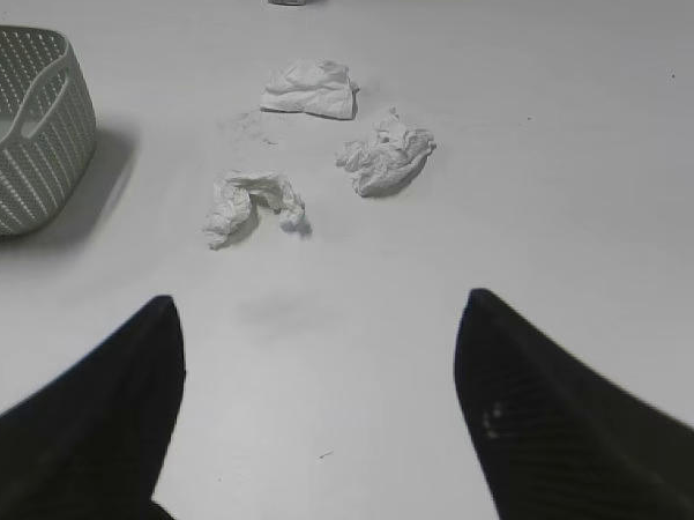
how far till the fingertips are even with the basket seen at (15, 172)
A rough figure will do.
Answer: 25 cm
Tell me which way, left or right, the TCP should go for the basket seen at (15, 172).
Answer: left
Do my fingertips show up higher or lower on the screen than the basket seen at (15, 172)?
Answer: lower
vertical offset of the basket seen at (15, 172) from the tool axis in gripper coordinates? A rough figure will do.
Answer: 5 cm down
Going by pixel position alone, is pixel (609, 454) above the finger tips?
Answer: no
